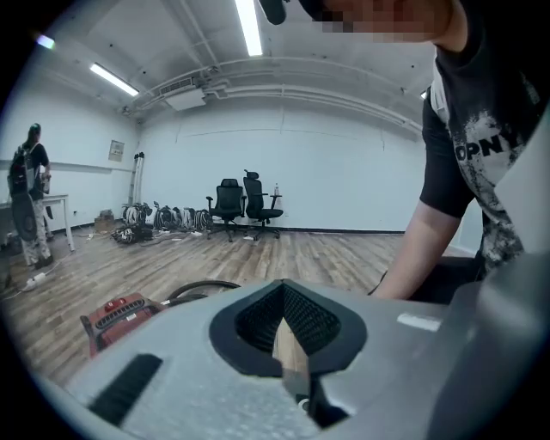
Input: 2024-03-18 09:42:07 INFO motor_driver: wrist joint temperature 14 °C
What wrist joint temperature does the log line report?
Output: The log line reports a wrist joint temperature of 14 °C.
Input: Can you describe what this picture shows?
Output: A wide-angle view of a white-walled room with a wood-look floor, two black office chairs near the far wall, a person standing at the left and another person leaning in close at the right.
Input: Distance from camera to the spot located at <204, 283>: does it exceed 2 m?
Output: no
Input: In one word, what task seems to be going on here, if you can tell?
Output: Unclear
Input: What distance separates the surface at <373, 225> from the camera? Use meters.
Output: 2.67
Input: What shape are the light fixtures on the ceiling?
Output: Long and narrow
